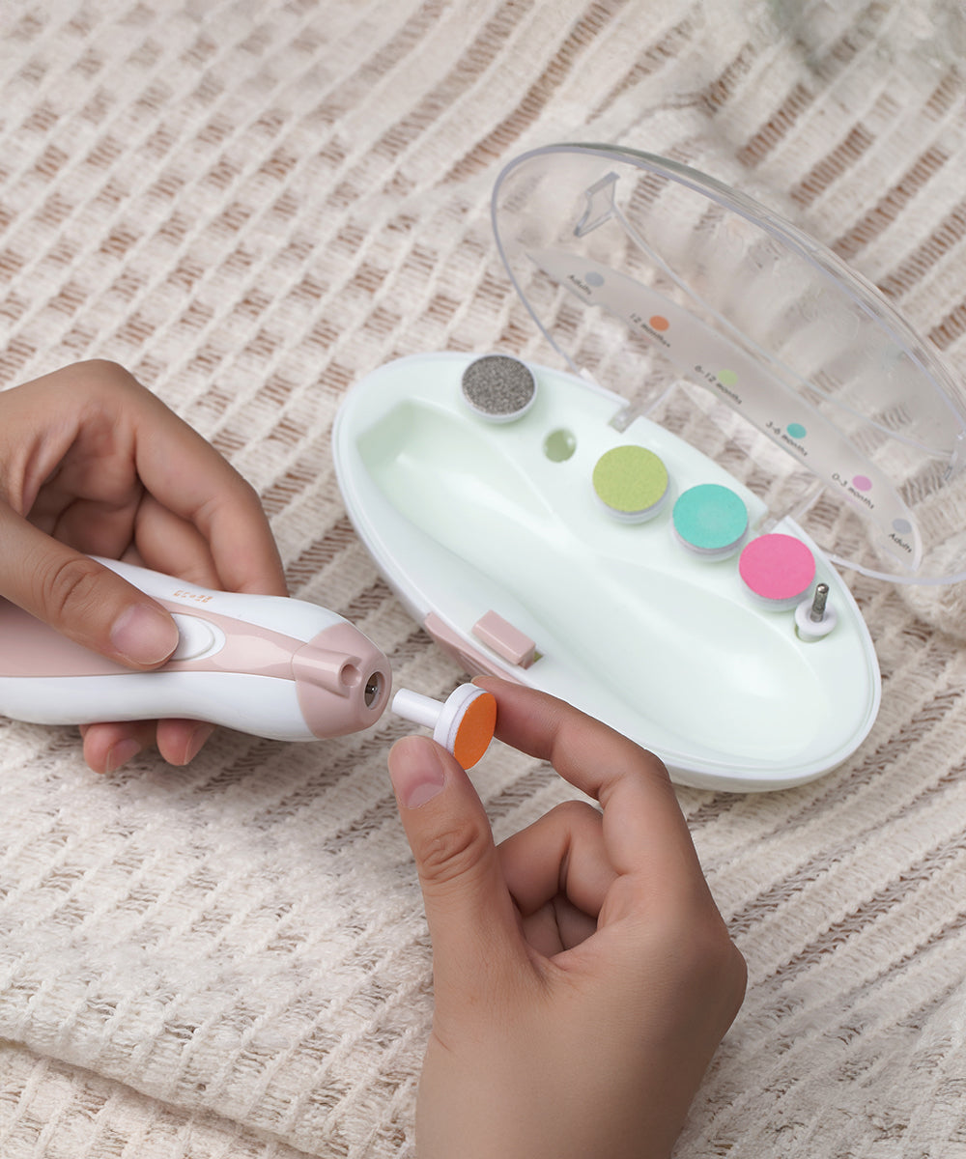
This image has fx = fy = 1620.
how far the orange sanding disc @ <475, 729> from the green sanding disc @ <631, 482>
(Unit: centimeters) Answer in a sentence.
Answer:
The distance separating the orange sanding disc @ <475, 729> and the green sanding disc @ <631, 482> is roughly 9.8 centimeters.
From where this photo was taken, how far away is the orange sanding disc @ <475, 729>? (Unit: centimeters) Answer in a sentence.
Answer:
By my estimate, the orange sanding disc @ <475, 729> is 26.5 centimeters from the camera.
Need depth of the point at <571, 438> from the camera. (Unit: centimeters) Answer in a sentence.
Answer:
The distance between the lens and the point at <571, 438> is 35.7 centimeters.
Check which of the point at <142, 174> and the green sanding disc @ <631, 482> is farther from the camera. Answer in a sentence.
Answer:
Of the point at <142, 174> and the green sanding disc @ <631, 482>, the camera is farther from the point at <142, 174>.
